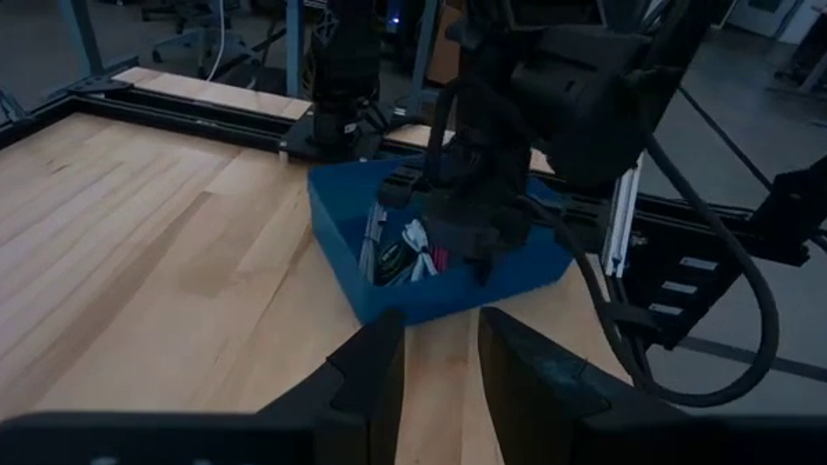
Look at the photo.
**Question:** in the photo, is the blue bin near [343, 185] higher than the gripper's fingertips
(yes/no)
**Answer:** yes

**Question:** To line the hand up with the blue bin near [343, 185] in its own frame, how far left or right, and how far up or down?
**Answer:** left by 7 cm and down by 4 cm

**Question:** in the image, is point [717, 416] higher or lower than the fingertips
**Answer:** lower

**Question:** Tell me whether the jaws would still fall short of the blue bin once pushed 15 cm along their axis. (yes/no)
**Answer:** yes

